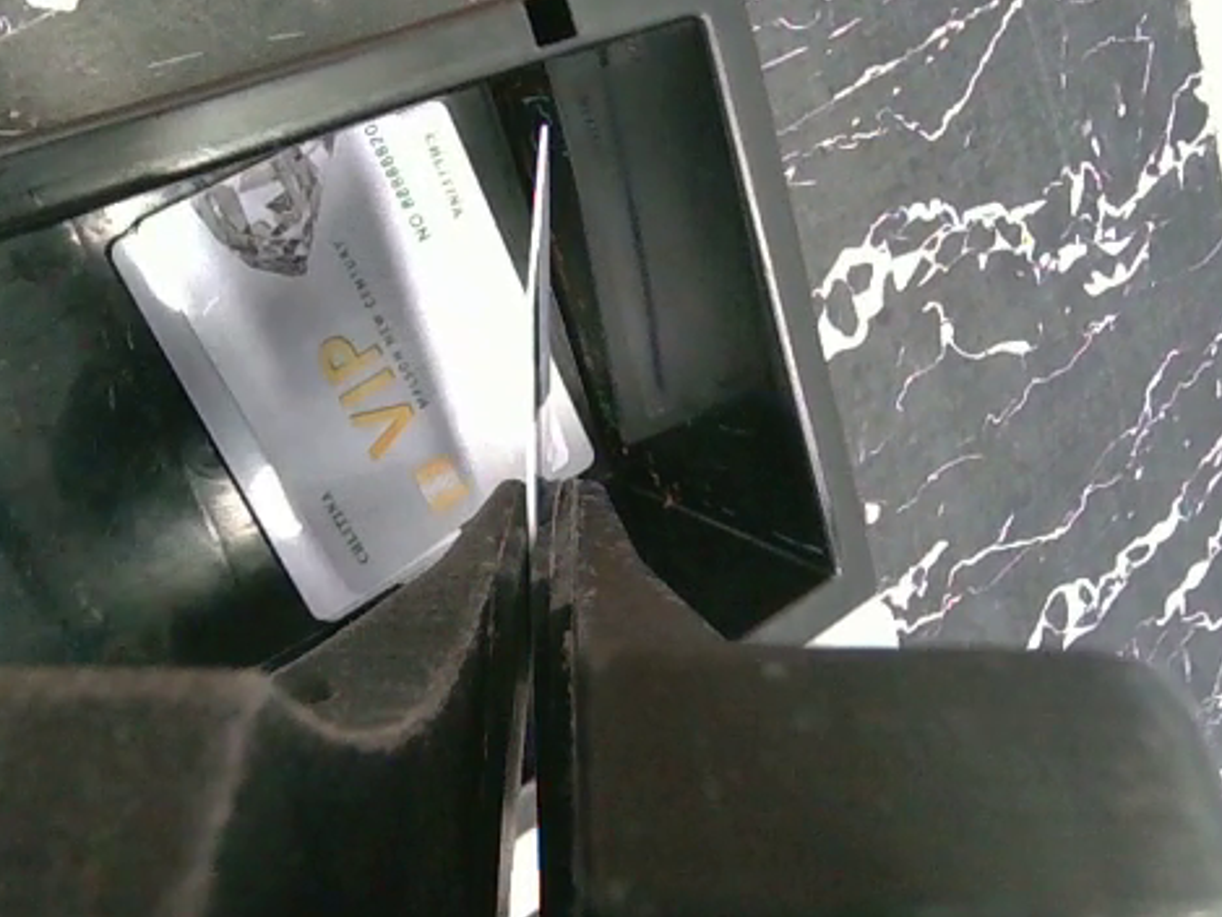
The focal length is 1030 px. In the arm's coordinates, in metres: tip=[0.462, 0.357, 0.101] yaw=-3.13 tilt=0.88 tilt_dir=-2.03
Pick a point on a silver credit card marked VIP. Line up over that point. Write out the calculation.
Silver credit card marked VIP: pixel (321, 355)
Where the gripper would land: (385, 425)
Gap right in the picture ≈ -0.013 m
Gap up in the picture ≈ 0.014 m
Picture right, in the arm's axes = (cos(yaw), sin(yaw)) = (cos(-3.13), sin(-3.13)) = (-1.000, -0.012)
Picture up, in the arm's axes = (-sin(yaw), cos(yaw)) = (0.012, -1.000)
Move = gap right × picture right + gap up × picture up = -0.013 × (-1.000, -0.012) + 0.014 × (0.012, -1.000) = (0.013, -0.014) m
Target = tip + move = (0.462, 0.357) + (0.013, -0.014) = (0.475, 0.343) m
Distance to move = √(0.013² + (-0.014)²) = 0.019 m
Already lined up (within 0.02 m)? 0.019 < 0.02, so yes
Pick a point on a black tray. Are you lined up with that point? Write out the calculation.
Black tray: pixel (657, 3)
Where the gripper would land: (385, 425)
Gap right in the picture ≈ 0.017 m
Gap up in the picture ≈ 0.071 m
Picture right, in the arm's axes = (cos(yaw), sin(yaw)) = (cos(-3.13), sin(-3.13)) = (-1.000, -0.012)
Picture up, in the arm's axes = (-sin(yaw), cos(yaw)) = (0.012, -1.000)
Move = gap right × picture right + gap up × picture up = 0.017 × (-1.000, -0.012) + 0.071 × (0.012, -1.000) = (-0.016, -0.071) m
Target = tip + move = (0.462, 0.357) + (-0.016, -0.071) = (0.446, 0.286) m
Distance to move = √((-0.016)² + (-0.071)²) = 0.073 m
Lined up (within 0.02 m)? 0.073 ≥ 0.02, so no
